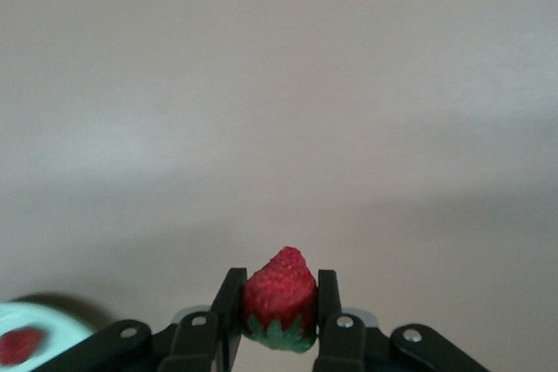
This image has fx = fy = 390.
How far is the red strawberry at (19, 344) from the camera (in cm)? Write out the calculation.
Physical size ≈ 2.8 cm
Endpoints: (16, 329), (24, 361)
Size in the image = sqrt((24 - 16)^2 + (361 - 329)^2) = 33 px
Depth = focal length * physical size / size in the image = 390 * 2.8 / 33 = 33.1 cm
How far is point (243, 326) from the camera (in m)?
0.142
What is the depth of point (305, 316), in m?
0.138
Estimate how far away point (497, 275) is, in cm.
32.4
